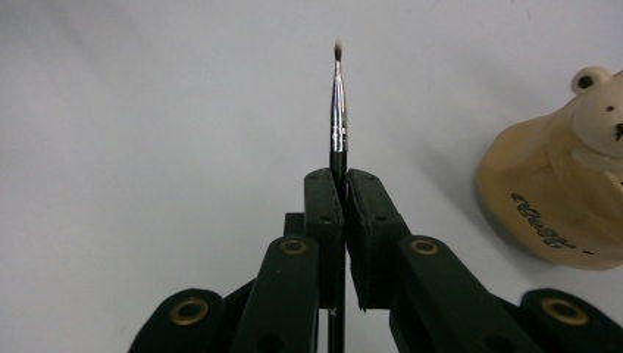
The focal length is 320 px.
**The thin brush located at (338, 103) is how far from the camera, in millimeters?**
89 millimetres

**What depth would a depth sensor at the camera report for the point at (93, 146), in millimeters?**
209 millimetres

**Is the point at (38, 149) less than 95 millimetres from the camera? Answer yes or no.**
no

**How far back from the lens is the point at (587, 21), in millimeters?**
227 millimetres

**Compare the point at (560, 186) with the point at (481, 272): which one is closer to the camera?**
the point at (560, 186)

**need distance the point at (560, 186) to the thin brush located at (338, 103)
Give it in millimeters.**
109 millimetres

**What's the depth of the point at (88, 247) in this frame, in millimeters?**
189 millimetres

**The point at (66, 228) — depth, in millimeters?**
193 millimetres

